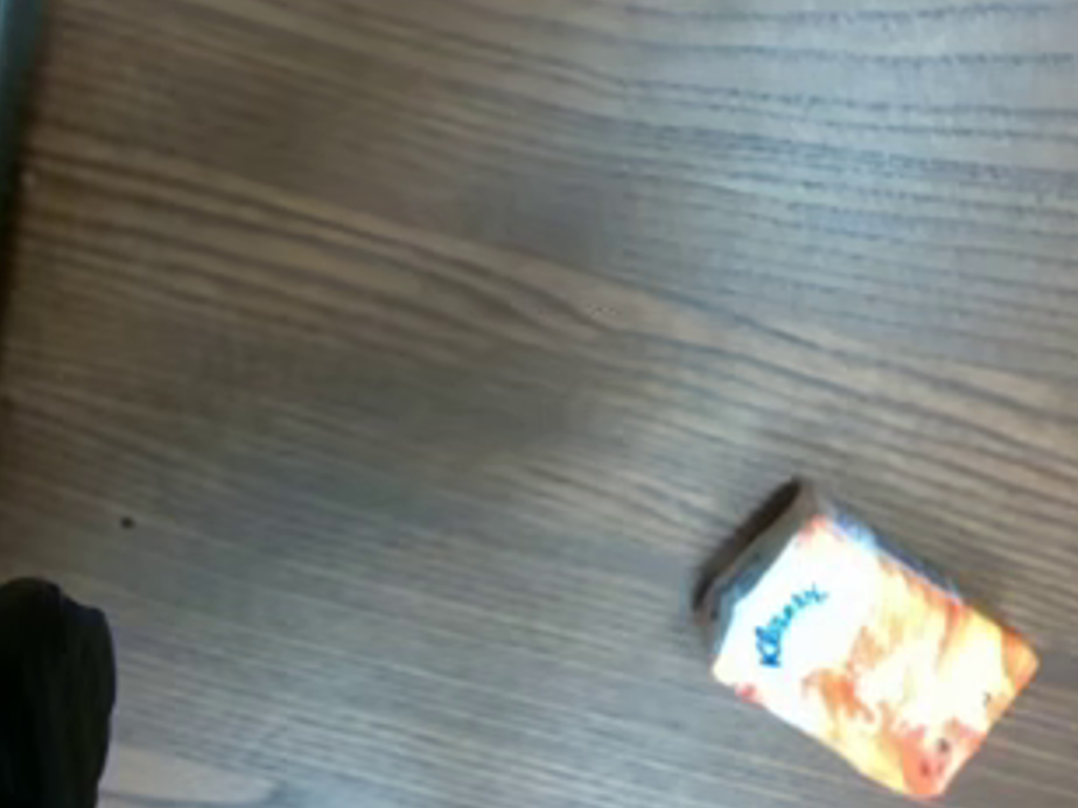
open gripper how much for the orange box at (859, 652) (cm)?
5.2 cm or so.
